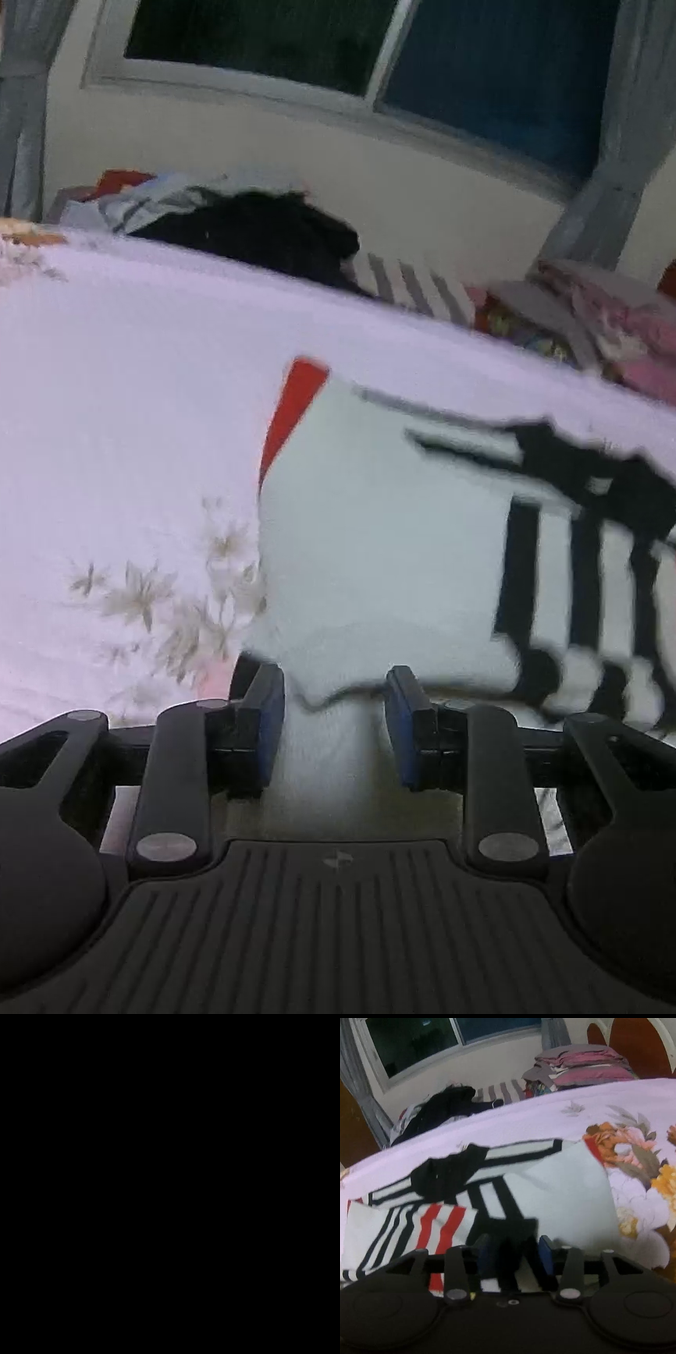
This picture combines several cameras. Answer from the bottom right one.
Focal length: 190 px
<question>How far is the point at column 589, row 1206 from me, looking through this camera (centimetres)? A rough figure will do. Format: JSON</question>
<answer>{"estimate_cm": 20}</answer>
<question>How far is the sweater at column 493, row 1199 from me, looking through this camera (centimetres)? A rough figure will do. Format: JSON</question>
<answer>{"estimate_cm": 25}</answer>
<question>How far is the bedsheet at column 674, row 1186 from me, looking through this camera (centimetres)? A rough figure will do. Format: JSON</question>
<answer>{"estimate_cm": 18}</answer>
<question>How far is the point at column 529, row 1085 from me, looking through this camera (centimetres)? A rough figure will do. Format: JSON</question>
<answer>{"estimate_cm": 123}</answer>
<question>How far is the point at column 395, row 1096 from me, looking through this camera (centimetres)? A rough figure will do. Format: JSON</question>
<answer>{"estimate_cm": 156}</answer>
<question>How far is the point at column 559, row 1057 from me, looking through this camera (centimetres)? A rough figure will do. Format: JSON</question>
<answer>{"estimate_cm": 79}</answer>
